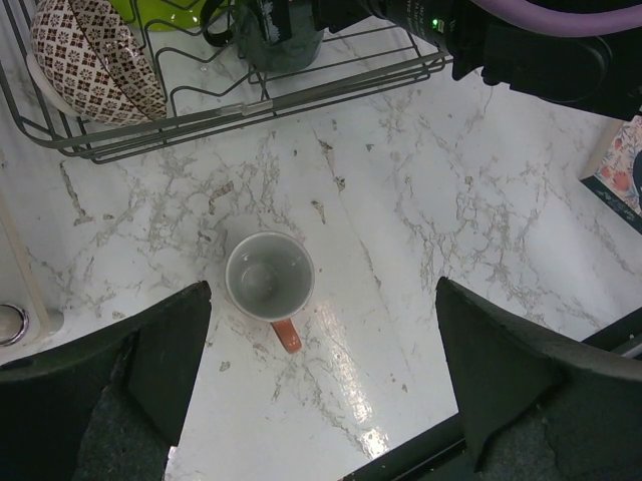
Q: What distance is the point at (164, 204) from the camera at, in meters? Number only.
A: 0.373
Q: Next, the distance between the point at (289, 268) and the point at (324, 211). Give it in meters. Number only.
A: 0.092
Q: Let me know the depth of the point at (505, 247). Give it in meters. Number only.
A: 0.462
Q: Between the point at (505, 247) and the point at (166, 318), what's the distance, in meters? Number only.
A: 0.436
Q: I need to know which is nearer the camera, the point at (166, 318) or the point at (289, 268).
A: point at (166, 318)
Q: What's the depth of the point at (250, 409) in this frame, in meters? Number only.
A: 0.359
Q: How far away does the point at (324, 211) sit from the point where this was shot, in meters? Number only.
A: 0.412
